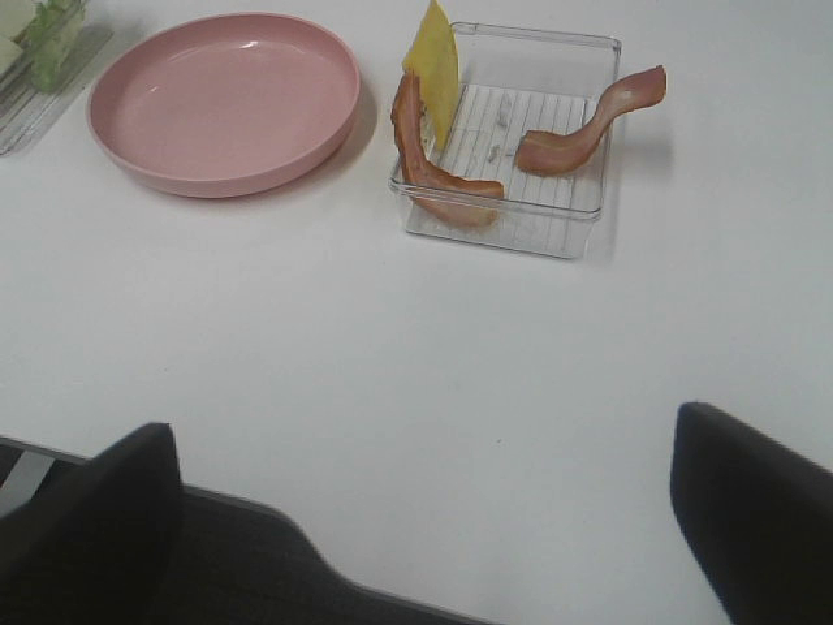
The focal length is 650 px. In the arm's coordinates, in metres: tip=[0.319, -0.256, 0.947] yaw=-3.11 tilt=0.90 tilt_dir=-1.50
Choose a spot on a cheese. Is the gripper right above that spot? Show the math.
Cheese: at (432, 57)
Where the gripper would land: (425, 589)
Gap right in the image ≈ 0.009 m
Gap up in the image ≈ 0.332 m
Image right, in the arm's axes = (cos(yaw), sin(yaw)) = (cos(-3.11), sin(-3.11)) = (-1.000, -0.032)
Image up, in the arm's axes = (-sin(yaw), cos(yaw)) = (0.032, -1.000)
Move = gap right * image right + gap up * image up = 0.009 * (-1.000, -0.032) + 0.332 * (0.032, -1.000) = (0.002, -0.332) m
New position = tip + move = (0.319, -0.256) + (0.002, -0.332) = (0.321, -0.588) m
Length of the move = sqrt(0.002^2 + (-0.332)^2) = 0.332 m
Lined up (within 0.02 m)? 0.332 >= 0.02, so no
